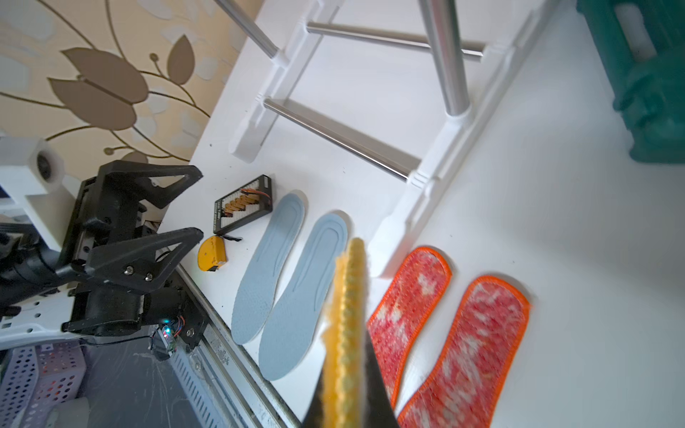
> How far does the camera sit from the point at (574, 148)?
Approximately 24 cm.
> Between the point at (259, 289) and the point at (545, 381), which is further from where the shot was taken?
It's the point at (259, 289).
> In this picture, how far from the camera is the point at (626, 130)?
Roughly 22 cm from the viewpoint.
> What is the distance between the camera and the point at (503, 397)?
Approximately 22 cm.
> If I'm looking through this camera, how far away is the point at (572, 411)?
Roughly 20 cm from the viewpoint.
